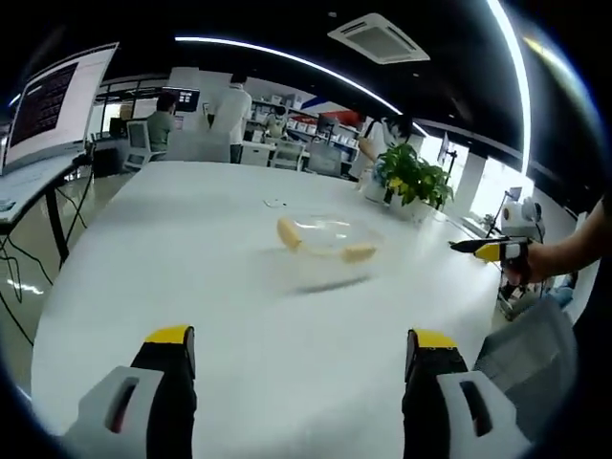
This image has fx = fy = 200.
Estimate how far from the lens the surface at column 266, row 153 is. (in metres) Roughly is fine.
=> I'd estimate 2.87m.
Estimate how far from the lens the surface at column 228, row 371 is. (in metres) Roughly is fine.
=> I'd estimate 0.15m.
Estimate how far from the lens the surface at column 251, row 367 is. (in metres) Roughly is fine.
=> I'd estimate 0.16m.
Estimate how far from the lens the surface at column 430, row 223 is. (in metres) Roughly is fine.
=> I'd estimate 0.97m.
Estimate how far from the lens the surface at column 238, row 207 is. (in metres) Roughly is fine.
=> I'd estimate 0.49m.
